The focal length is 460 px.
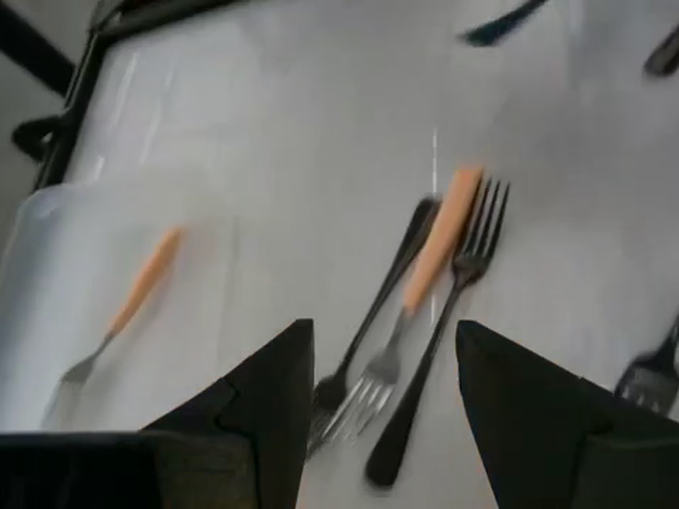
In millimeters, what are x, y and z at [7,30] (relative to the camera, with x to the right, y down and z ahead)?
(-1091, -737, 1512)

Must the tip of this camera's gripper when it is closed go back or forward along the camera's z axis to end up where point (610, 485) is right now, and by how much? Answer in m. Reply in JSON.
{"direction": "back", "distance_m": 0.056}

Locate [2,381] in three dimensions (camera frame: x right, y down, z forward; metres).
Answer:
(-0.277, 0.104, 0.374)

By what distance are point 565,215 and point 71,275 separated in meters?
0.420

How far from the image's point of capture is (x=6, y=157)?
2.286 m

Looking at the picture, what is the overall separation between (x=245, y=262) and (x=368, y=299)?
111 millimetres

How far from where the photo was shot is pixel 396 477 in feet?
0.873

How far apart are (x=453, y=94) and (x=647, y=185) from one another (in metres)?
0.151

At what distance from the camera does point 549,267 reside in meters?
0.279

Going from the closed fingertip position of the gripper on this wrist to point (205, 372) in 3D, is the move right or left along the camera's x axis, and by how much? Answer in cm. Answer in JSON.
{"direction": "left", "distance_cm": 11.1}

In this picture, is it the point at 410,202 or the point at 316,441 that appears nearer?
the point at 316,441

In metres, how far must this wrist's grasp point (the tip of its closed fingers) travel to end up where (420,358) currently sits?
0.187

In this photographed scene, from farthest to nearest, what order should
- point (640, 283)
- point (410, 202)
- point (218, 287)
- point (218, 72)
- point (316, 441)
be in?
point (218, 72) → point (218, 287) → point (410, 202) → point (316, 441) → point (640, 283)

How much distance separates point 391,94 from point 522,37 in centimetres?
10.8

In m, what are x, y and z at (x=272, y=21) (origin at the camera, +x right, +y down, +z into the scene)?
(-0.069, -0.240, 0.474)

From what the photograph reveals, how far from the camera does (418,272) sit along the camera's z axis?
0.299m

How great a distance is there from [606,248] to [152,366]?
33.3cm

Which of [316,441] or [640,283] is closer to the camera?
[640,283]

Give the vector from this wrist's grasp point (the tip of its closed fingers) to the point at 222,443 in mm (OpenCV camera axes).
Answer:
(-24, 0, -60)

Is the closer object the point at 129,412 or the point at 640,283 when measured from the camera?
the point at 640,283

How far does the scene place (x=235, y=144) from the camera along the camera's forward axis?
42.3 cm

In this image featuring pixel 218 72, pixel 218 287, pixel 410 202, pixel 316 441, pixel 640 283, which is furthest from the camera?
pixel 218 72

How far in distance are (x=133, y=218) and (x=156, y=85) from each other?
169 millimetres

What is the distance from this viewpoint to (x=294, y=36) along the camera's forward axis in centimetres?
45.1

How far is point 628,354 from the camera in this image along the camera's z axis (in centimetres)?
24.6

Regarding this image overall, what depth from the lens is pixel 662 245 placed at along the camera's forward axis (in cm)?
26.0

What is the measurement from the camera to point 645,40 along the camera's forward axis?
312mm
